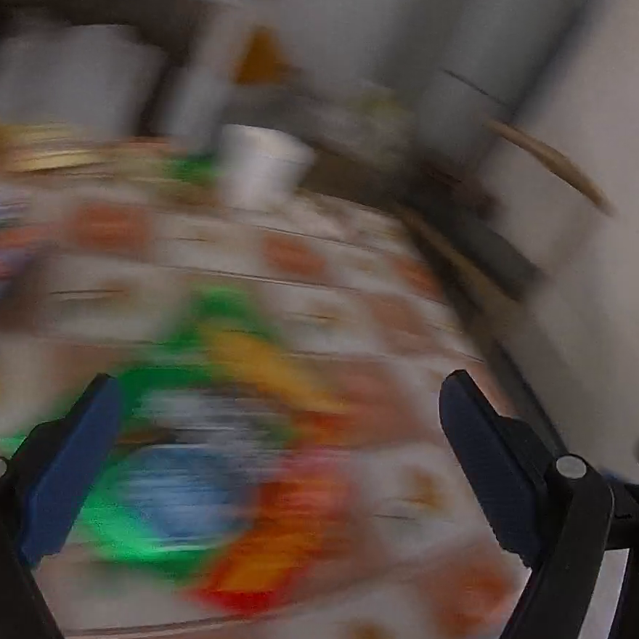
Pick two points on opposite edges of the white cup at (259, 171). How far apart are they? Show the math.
Physical size ≈ 10.5 cm
Edge pixels: (253, 210), (268, 128)
Size in pixels = √((268 - 253)² + (210 - 128)²) = 83 px
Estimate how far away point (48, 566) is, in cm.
15.7
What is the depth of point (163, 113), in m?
1.705
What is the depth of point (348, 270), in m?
0.531
